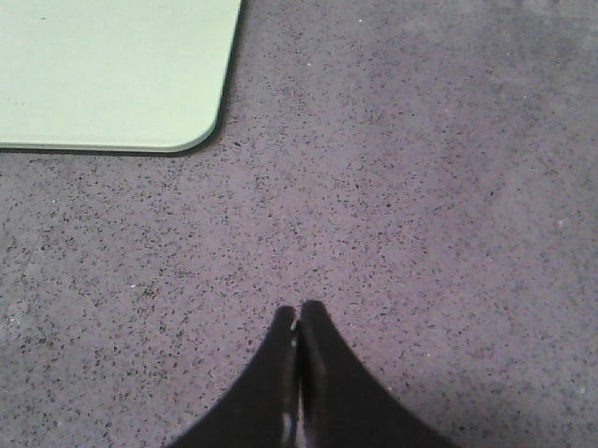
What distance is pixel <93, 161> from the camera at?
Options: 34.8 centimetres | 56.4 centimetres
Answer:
34.8 centimetres
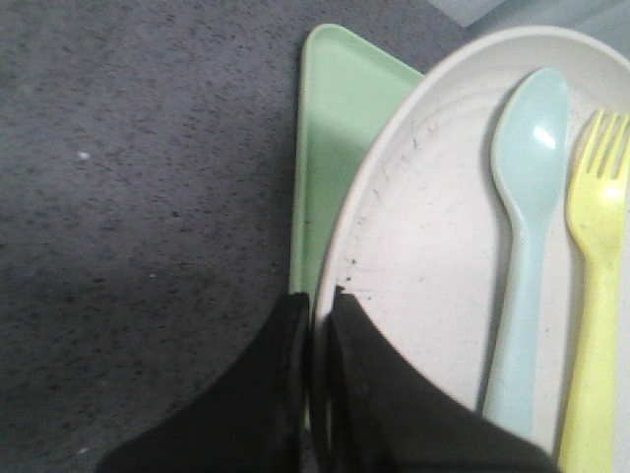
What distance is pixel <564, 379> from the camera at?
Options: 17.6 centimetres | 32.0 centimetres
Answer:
17.6 centimetres
